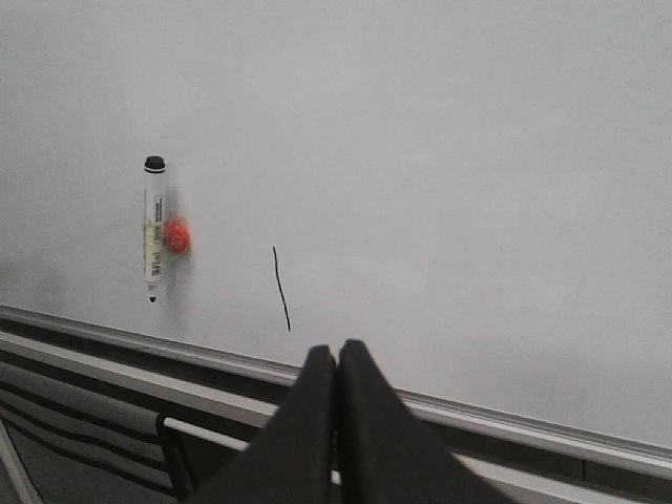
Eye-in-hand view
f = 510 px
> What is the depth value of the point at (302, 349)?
It's 414 mm away.
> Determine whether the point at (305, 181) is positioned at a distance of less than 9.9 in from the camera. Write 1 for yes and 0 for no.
0
